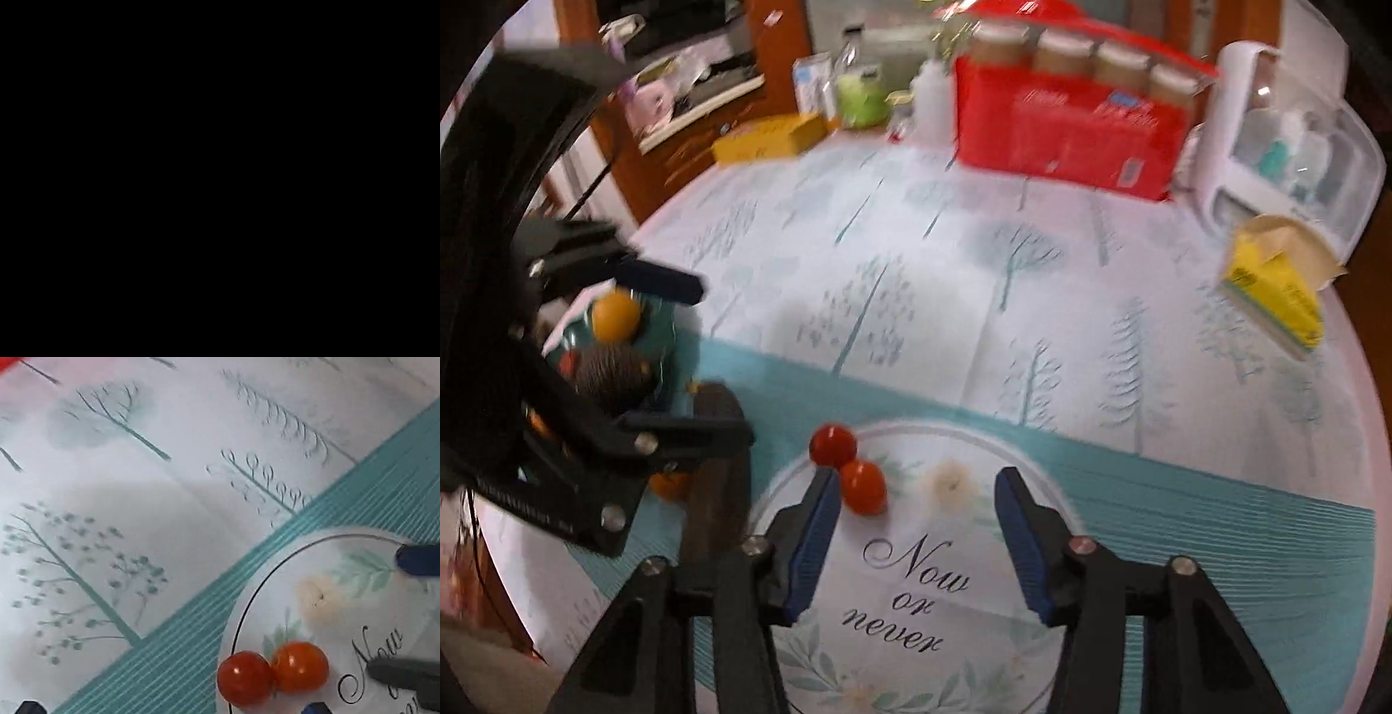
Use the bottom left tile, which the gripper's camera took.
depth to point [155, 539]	21 cm.
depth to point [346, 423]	29 cm.
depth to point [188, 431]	27 cm.
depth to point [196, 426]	27 cm.
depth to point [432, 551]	14 cm.
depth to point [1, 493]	23 cm.
